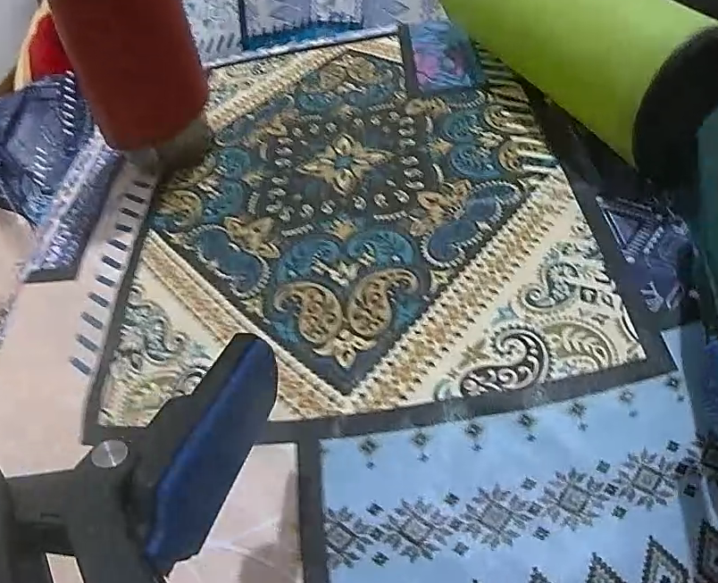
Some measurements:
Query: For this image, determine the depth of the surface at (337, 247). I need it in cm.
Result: Approx. 19.7 cm
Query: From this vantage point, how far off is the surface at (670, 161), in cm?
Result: Approx. 16.8 cm
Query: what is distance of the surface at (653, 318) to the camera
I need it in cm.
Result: Approx. 14.9 cm
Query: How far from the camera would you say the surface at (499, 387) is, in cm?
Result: Approx. 14.9 cm
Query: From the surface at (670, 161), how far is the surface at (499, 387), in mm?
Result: Approx. 103 mm
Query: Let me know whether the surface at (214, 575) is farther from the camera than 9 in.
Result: No
